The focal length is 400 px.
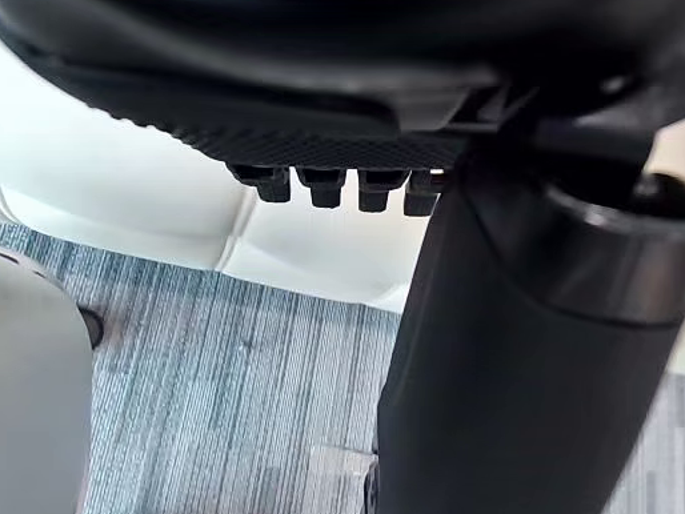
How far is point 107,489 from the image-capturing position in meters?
0.55

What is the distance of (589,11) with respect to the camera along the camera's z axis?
1.66 inches

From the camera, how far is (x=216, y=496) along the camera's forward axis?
583mm

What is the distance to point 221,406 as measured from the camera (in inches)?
23.70

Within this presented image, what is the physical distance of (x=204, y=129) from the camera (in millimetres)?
65

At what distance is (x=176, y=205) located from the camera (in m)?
0.26

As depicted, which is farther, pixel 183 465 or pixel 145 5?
pixel 183 465

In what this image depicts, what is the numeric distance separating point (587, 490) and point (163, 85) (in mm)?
80

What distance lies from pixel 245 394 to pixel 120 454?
0.18 m

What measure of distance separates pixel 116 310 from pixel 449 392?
0.63m

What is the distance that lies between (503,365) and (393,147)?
37 millimetres

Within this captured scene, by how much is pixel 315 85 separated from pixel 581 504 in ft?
0.22

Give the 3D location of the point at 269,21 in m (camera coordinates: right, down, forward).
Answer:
(-0.008, -0.026, 0.045)

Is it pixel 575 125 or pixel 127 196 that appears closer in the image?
pixel 575 125

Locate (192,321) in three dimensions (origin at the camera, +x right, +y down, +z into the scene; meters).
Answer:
(-0.225, 0.098, 0.608)

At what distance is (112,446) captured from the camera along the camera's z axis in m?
0.56

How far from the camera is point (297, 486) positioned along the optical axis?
614mm

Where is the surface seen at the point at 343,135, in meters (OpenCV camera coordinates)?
(0.000, -0.019, 0.061)

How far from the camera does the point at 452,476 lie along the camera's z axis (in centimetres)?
6.0

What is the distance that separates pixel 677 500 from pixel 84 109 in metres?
1.22

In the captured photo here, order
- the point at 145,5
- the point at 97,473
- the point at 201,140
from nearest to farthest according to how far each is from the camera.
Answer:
the point at 145,5 < the point at 201,140 < the point at 97,473

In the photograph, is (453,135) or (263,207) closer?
(453,135)

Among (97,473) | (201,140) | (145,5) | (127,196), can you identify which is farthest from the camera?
(97,473)
